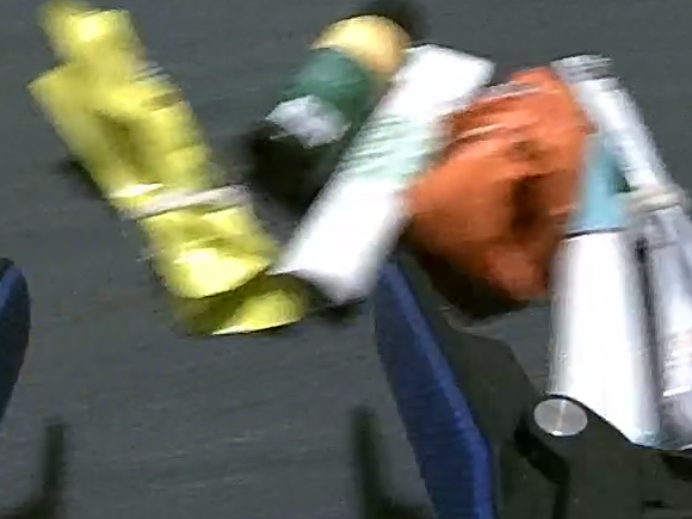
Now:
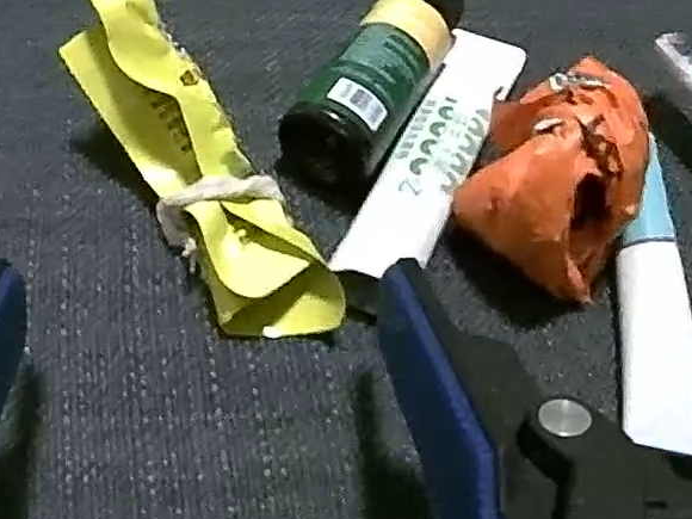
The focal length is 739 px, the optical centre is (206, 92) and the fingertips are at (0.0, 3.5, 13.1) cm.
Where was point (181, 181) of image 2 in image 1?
[147, 195]
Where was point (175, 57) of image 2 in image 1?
[150, 84]
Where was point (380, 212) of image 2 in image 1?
[327, 218]
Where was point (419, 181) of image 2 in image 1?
[368, 189]
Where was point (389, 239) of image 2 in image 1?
[339, 242]
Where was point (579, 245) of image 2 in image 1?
[526, 241]
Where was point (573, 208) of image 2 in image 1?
[514, 207]
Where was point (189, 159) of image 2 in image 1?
[156, 176]
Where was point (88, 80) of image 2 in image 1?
[68, 108]
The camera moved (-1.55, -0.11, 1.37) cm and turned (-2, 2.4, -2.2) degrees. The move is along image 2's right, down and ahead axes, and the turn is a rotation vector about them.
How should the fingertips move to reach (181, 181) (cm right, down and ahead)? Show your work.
Match in image 1: (147, 195)
Lens distortion: small
Without the rotation = (147, 195) rotated by (2, -2.4, 2.2) degrees = (113, 166)
Shift in x = 113 - 181 = -68 px
Pixels from centre = 113 - 206 = -93 px
Depth = (focal length × move right - pixels from centre × move ahead) / shift = (739 × (-1.55) - (-93) × 1.37) / (-68) = (-1145.45 - (-127.41)) / (-68) = -1018.04 / (-68) = 15.0 cm
Right of the camera = (x - centre x) × depth / focal length = (181 - 206) × 15.0 / 739 = -0.5 cm
Down from the camera = (y - centre y) × depth / focal length = (181 - 92) × 15.0 / 739 = 1.8 cm
From the fingertips = (right, down, depth) - fingertips = (-0.5, 1.8, 15.0) - (0.0, 3.5, 13.1) = (-0.5, -1.7, 1.9) cm
Would the fingertips close on that exact spot? no
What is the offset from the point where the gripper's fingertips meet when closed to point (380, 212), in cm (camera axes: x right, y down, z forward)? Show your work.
Match in image 1: (327, 218)
Lens distortion: small
Without the rotation = (327, 218) rotated by (2, -2.4, 2.2) degrees = (290, 195)
Shift in x = 290 - 380 = -90 px
Pixels from centre = 290 - 206 = 84 px
Depth = (focal length × move right - pixels from centre × move ahead) / shift = (739 × (-1.55) - 84 × 1.37) / (-90) = (-1145.45 - 115.08) / (-90) = -1260.53 / (-90) = 14.0 cm
Right of the camera = (x - centre x) × depth / focal length = (380 - 206) × 14.0 / 739 = 3.3 cm
Down from the camera = (y - centre y) × depth / focal length = (212 - 92) × 14.0 / 739 = 2.3 cm
From the fingertips = (right, down, depth) - fingertips = (3.3, 2.3, 14.0) - (0.0, 3.5, 13.1) = (3.3, -1.2, 0.9) cm
Would the fingertips close on that exact spot? maybe
